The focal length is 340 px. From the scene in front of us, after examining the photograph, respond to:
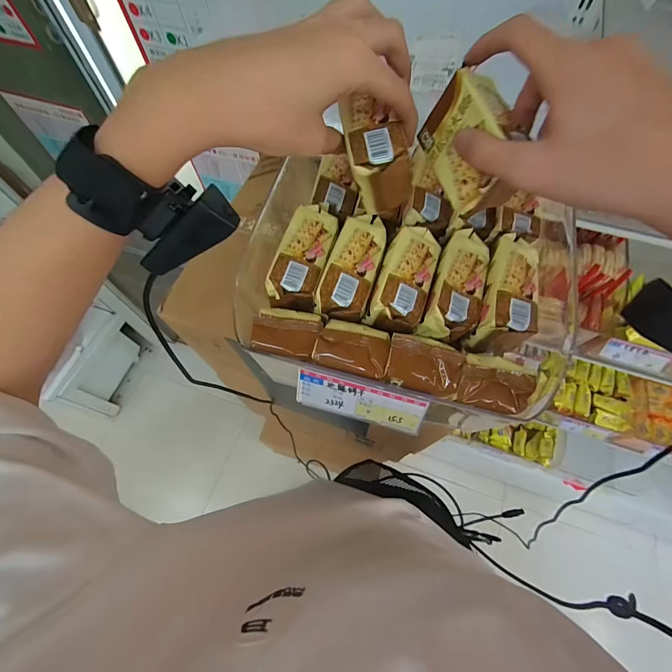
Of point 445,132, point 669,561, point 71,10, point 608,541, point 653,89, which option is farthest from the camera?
point 608,541

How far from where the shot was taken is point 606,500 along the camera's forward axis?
1404 millimetres

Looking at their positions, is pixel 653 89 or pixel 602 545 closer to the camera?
pixel 653 89

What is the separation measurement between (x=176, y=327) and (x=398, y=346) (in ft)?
1.04

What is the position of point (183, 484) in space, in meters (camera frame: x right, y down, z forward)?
(-0.688, 0.673, 1.550)

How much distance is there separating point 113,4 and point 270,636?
1.38m

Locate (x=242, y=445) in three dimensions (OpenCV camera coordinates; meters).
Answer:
(-0.438, 0.515, 1.607)

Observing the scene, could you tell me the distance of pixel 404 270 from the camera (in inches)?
11.35

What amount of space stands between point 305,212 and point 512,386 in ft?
0.76

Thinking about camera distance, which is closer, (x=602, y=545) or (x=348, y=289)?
(x=348, y=289)

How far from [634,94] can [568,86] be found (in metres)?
0.03

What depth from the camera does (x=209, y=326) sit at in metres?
0.49

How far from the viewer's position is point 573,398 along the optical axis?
33.75 inches

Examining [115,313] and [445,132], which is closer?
[445,132]

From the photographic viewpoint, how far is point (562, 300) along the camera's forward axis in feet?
2.20

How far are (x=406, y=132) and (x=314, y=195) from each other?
0.359ft

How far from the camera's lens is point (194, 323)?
47.2cm

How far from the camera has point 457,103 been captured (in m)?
0.25

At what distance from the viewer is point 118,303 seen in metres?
1.45

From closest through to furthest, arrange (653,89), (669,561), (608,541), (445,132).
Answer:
(653,89), (445,132), (669,561), (608,541)

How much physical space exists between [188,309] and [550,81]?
0.43 meters

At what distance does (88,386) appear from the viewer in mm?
1471

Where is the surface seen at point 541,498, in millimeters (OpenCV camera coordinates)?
(795, 627, 1326)
